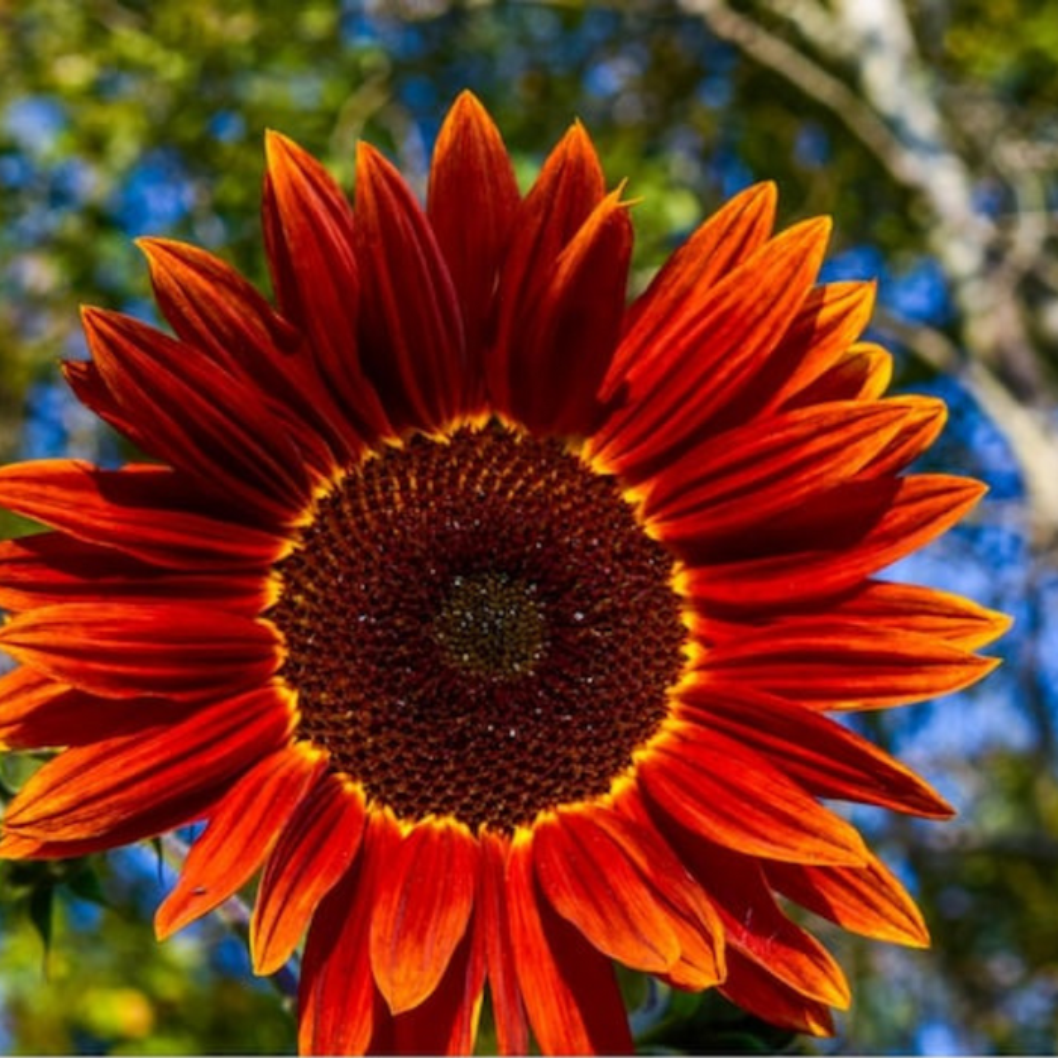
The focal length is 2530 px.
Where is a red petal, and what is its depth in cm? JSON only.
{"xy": [318, 274], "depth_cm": 37.3}
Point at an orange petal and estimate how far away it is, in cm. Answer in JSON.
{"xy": [830, 544], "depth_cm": 38.7}
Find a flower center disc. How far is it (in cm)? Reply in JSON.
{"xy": [478, 629], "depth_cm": 41.2}
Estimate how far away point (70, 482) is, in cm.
36.4
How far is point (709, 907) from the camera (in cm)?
36.2
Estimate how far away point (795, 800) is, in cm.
37.0
